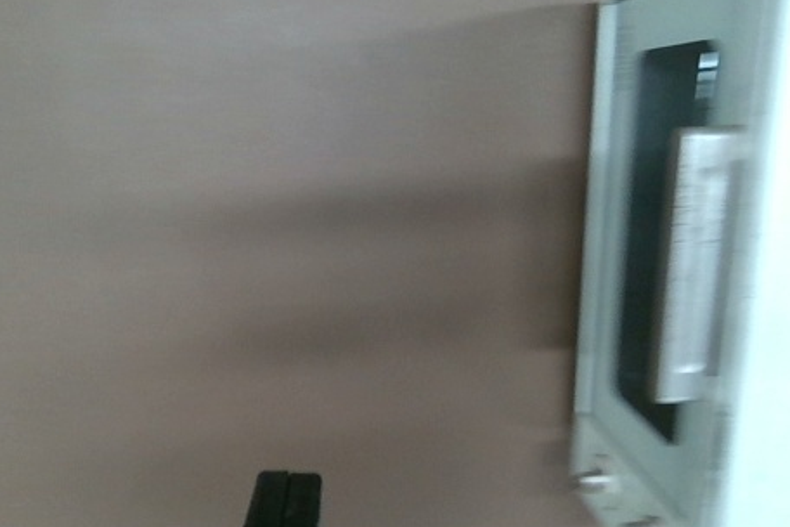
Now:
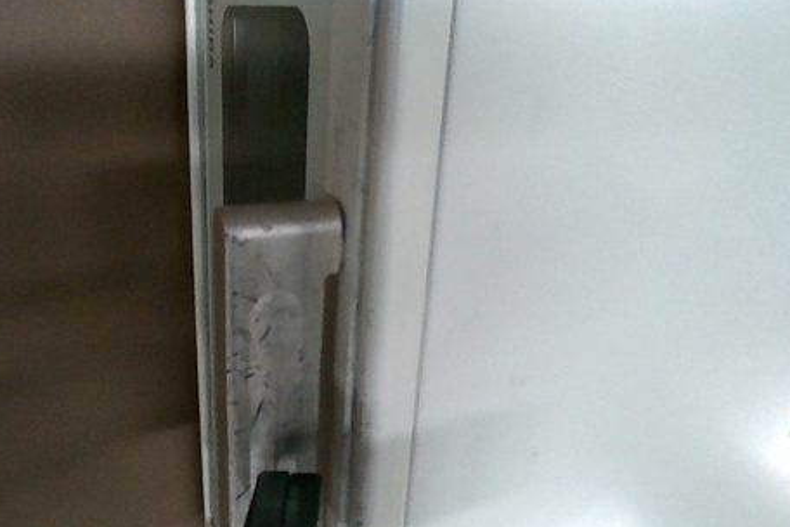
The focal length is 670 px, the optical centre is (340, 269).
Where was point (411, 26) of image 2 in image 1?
[784, 36]
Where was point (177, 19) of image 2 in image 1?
[581, 70]
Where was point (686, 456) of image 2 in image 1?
out of view
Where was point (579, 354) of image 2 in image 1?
out of view
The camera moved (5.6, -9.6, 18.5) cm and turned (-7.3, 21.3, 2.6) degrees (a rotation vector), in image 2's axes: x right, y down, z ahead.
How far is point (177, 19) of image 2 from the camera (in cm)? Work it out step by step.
In image 1: (581, 70)
Lens distortion: small
Corrected for the turn = (581, 70) rotated by (7.3, -21.3, -2.6) degrees = (316, -18)
Disparity in x = 316 - 177 = 139 px
Pixels from centre = 316 - 340 = -24 px
Depth = (focal length * move right - pixels from centre * move ahead) / disparity = (670 * 5.6 - (-24) * 18.5) / 139 = (3752 - (-444)) / 139 = 4196 / 139 = 30.2 cm
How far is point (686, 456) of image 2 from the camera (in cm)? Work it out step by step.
In image 1: out of view, so can't triangulate
Depth: about 21.0 cm
